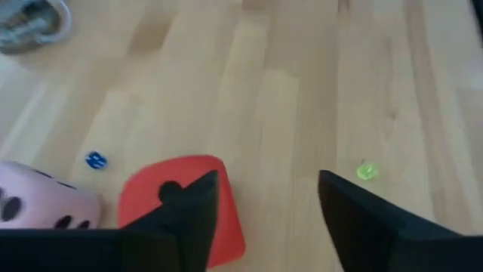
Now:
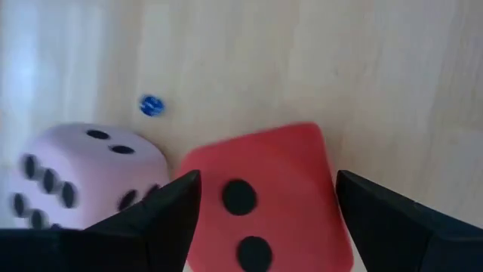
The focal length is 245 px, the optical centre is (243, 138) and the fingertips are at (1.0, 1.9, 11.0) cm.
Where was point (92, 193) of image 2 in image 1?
[37, 210]
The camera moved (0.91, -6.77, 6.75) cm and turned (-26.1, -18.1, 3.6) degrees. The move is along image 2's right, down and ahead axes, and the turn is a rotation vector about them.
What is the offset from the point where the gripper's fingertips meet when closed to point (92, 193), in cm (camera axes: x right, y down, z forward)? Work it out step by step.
Match in image 1: (37, 210)
Lens distortion: small
Corrected for the turn = (37, 210) rotated by (26.1, 18.1, -3.6) degrees = (149, 101)
Parallax in y = 101 - 193 = -92 px
Pixels from centre = 101 - 138 = -37 px
Depth = (focal length * move down - pixels from centre * move ahead) / parallax = (245 * (-6.77) - (-37) * 6.75) / (-92) = (-1658.65 - (-249.75)) / (-92) = -1408.9 / (-92) = 15.3 cm
Right of the camera = (x - centre x) * depth / focal length = (92 - 243) * 15.3 / 245 = -9.4 cm
Down from the camera = (y - centre y) * depth / focal length = (193 - 138) * 15.3 / 245 = 3.4 cm
Offset = (right, down, depth) - fingertips = (-9.4, 3.4, 15.3) - (1.0, 1.9, 11.0) = (-10.4, 1.5, 4.3) cm
Is that point where the fingertips would close? no
